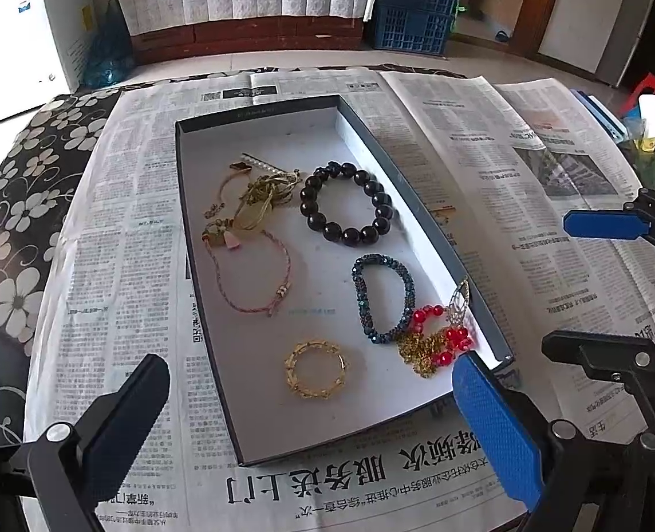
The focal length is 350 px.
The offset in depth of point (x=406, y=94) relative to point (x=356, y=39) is -1036 mm.
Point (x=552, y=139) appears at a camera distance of 432 mm.
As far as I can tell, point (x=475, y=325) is 221 mm from the camera.
